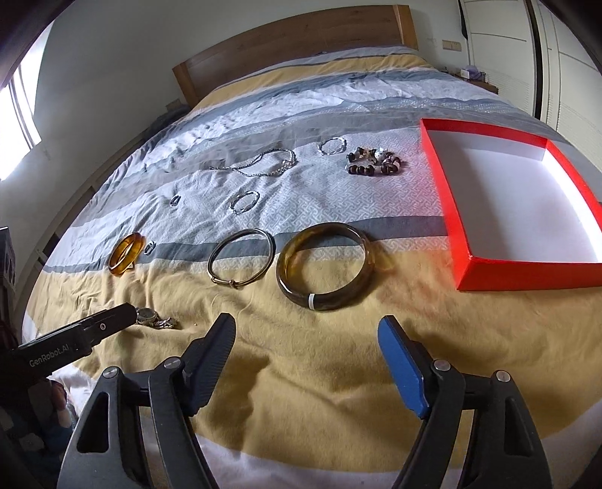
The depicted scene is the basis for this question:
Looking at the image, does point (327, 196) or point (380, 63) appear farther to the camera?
point (380, 63)

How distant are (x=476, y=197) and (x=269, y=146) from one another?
0.313m

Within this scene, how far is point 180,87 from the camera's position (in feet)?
4.464

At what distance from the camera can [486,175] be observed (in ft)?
0.611

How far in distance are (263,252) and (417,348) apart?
15.4 centimetres

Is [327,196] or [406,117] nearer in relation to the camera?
[327,196]

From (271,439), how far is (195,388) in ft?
0.250

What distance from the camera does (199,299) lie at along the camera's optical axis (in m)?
0.182

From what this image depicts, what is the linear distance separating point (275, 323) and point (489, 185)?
0.245 m

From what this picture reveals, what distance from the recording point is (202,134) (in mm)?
640

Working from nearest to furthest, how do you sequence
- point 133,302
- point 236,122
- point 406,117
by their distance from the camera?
1. point 133,302
2. point 406,117
3. point 236,122

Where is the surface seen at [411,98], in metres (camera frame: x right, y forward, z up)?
(0.245, 0.409, 0.370)

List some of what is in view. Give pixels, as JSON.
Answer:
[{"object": "empty red box", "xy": [463, 226]}, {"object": "chain necklace", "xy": [260, 166]}, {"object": "thin metal bangle", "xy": [241, 261]}, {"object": "dark brown bangle", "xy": [324, 271]}, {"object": "wooden headboard", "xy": [294, 41]}, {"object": "beaded bracelet", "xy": [373, 164]}]

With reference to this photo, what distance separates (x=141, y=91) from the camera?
1.235 m

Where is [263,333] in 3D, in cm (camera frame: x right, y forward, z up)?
(-2.9, 15.2, -5.3)

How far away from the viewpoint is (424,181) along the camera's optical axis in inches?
8.01

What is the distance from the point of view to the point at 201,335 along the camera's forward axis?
0.523 ft

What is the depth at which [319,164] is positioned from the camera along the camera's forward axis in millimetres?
273
